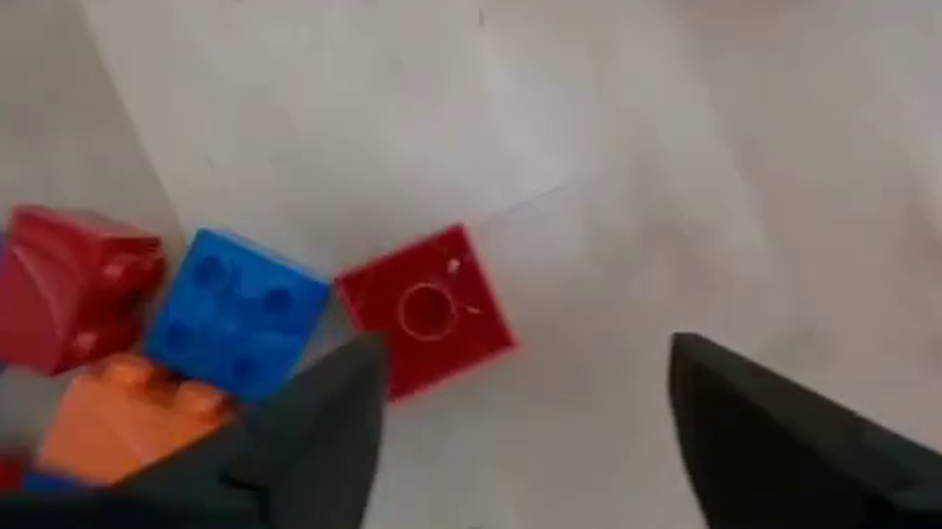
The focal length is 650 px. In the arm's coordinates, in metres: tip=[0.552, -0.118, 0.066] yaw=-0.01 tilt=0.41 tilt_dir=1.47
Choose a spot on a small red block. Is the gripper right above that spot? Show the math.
Small red block: at (429, 310)
Spot straight below the gripper: (504, 331)
Gap right in the picture ≈ -0.017 m
Gap up in the picture ≈ 0.005 m
Picture right, in the arm's axes = (cos(yaw), sin(yaw)) = (cos(-0.01), sin(-0.01)) = (1.000, -0.010)
Picture up, in the arm's axes = (-sin(yaw), cos(yaw)) = (0.010, 1.000)
Move = gap right × picture right + gap up × picture up = -0.017 × (1.000, -0.010) + 0.005 × (0.010, 1.000) = (-0.017, 0.005) m
New position = tip + move = (0.552, -0.118) + (-0.017, 0.005) = (0.535, -0.113) m
Length of the move = √((-0.017)² + 0.005²) = 0.018 m
Lined up (within 0.02 m)? 0.018 < 0.02, so yes
